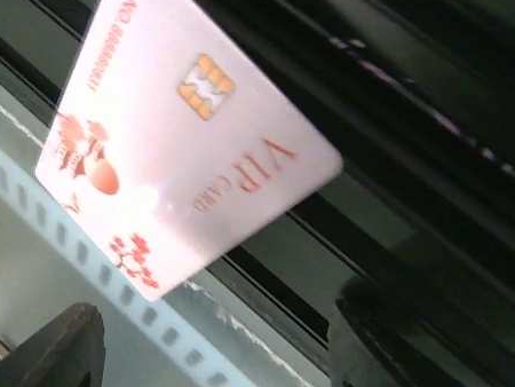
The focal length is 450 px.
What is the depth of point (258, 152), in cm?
8.1
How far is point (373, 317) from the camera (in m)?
0.084
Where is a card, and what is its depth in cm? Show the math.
Position in the image: (175, 151)
Opposite edges: (78, 53), (251, 234)
Apparent size = √((251 − 78)² + (234 − 53)²) = 250 px
Actual size ≈ 5.5 cm
Depth = focal length × actual size ÷ apparent size = 450 × 5.5 ÷ 250 = 9.9 cm
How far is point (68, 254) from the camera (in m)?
0.179
